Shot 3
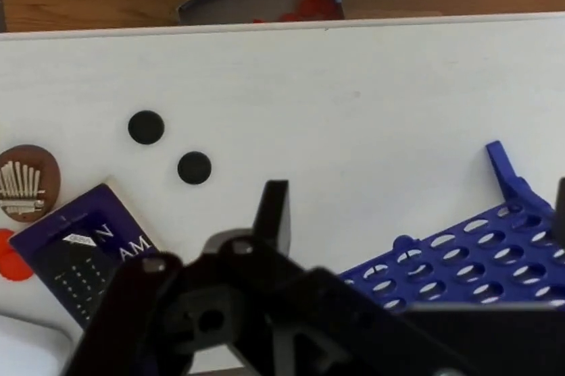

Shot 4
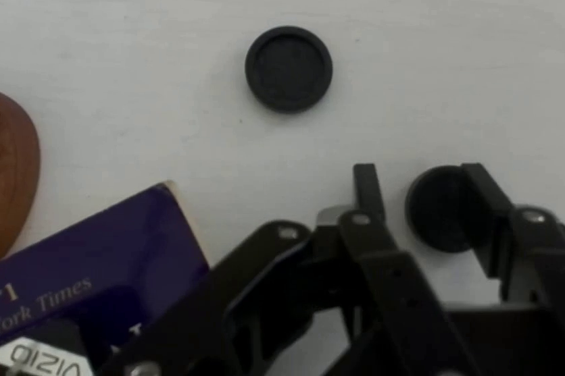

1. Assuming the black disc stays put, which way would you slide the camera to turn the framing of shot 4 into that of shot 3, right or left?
Right
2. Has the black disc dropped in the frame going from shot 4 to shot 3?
Yes
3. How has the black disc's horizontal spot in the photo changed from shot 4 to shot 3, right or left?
Left
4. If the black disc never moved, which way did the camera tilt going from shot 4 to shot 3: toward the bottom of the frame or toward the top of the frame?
Toward the top of the frame
